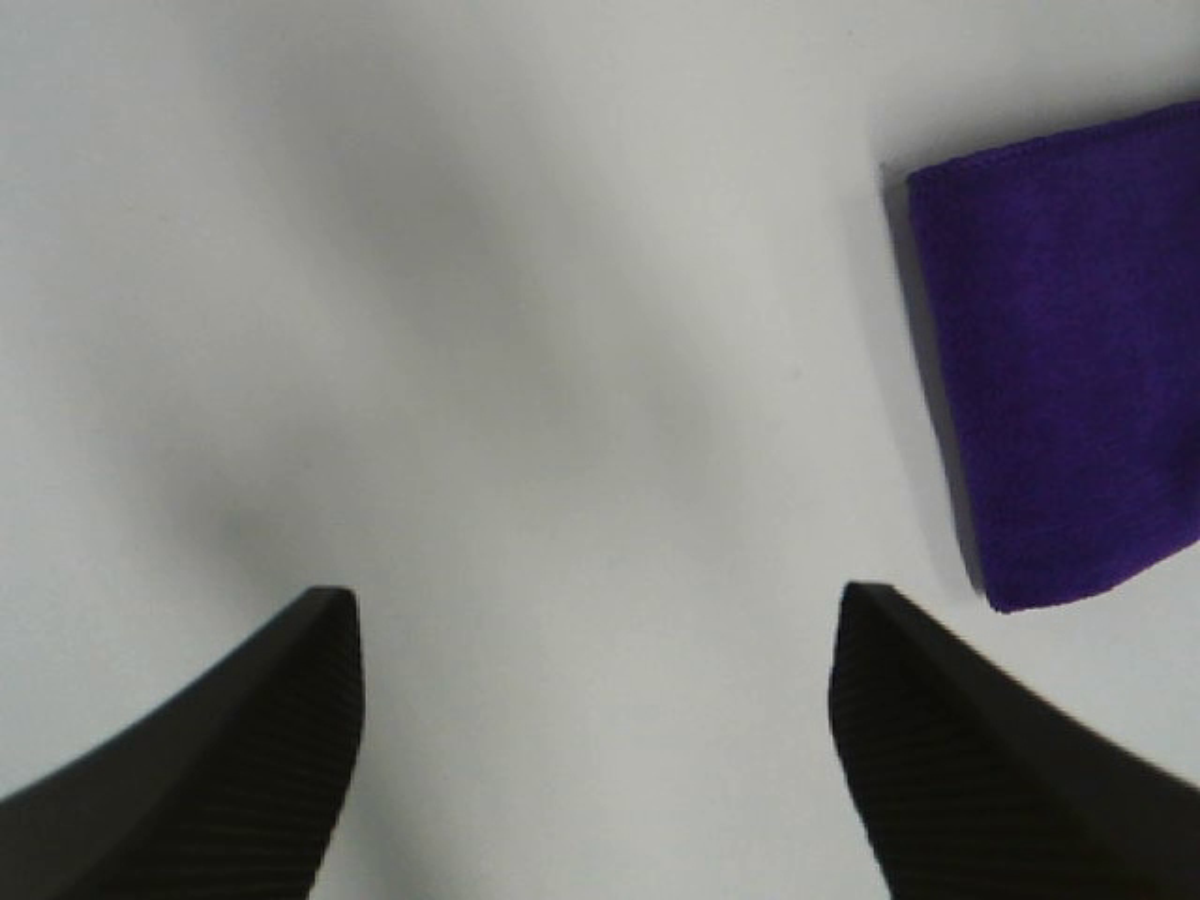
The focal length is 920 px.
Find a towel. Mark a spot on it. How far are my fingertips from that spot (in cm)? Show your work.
Where the fingertips would meet: pixel (595, 652), depth ≈ 12.1 cm
Towel: pixel (1067, 357), depth ≈ 26.7 cm
Ahead = object depth − fingertip depth = 26.7 − 12.1 = 14.6 cm
Right of the fingertips ≈ 13.5 cm
Down from the fingertips ≈ -4.7 cm
Straight-line distance = √(ahead² + right² + down²) = √(14.6² + 13.5² + (-4.7)²) = 20.4 cm
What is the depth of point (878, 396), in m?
0.267
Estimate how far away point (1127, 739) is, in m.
0.282
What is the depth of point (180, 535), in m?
0.232
